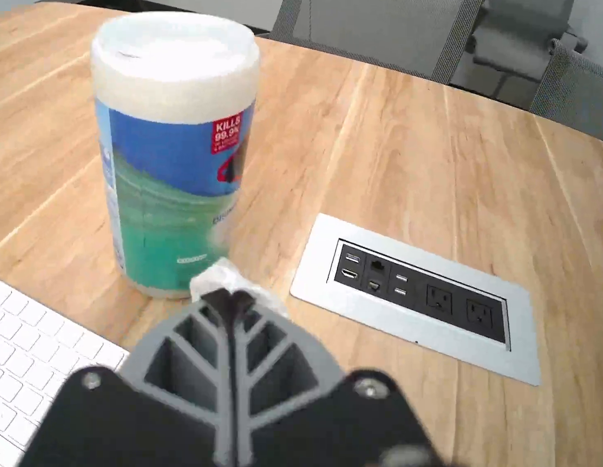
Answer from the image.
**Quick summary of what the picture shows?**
A view from a gripper over a wooden table, with a canister, a keyboard and a built-in power panel in front of it.

**Depth to the silver power outlet panel at (418, 296), please.**
16.2 in.

**The point at (320, 127) or the point at (356, 52): which one is farther away from the camera?**
The point at (356, 52).

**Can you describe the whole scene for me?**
A gripper with grey ribbed fingers is reaching over a wood-grain table. On the table are a white, blue and green canister, part of a white keyboard and a silver-framed panel with black outlets and ports. Dark mesh-backed chairs are visible behind the table.

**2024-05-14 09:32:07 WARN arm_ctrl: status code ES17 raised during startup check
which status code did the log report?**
The log reported status code ES17.

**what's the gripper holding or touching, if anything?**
A crumpled white wipe or tissue.

